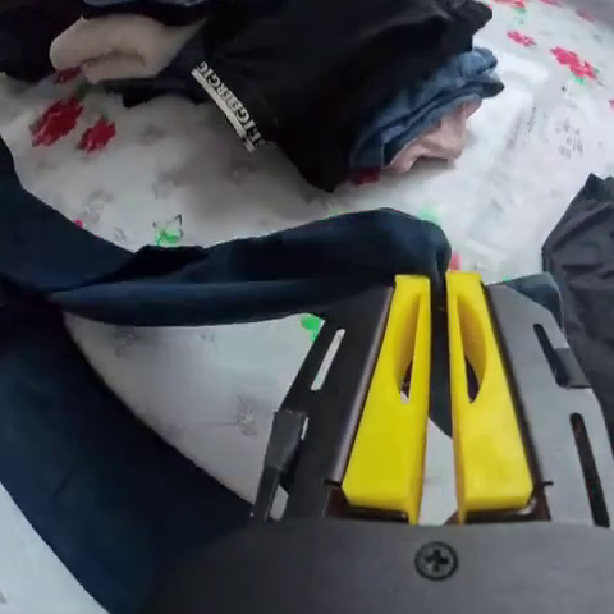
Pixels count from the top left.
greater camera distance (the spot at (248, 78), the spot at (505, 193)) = The spot at (505, 193)
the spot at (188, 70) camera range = 50.3 cm
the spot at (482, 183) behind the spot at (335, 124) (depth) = 7.4 cm
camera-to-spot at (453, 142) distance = 43.8 cm
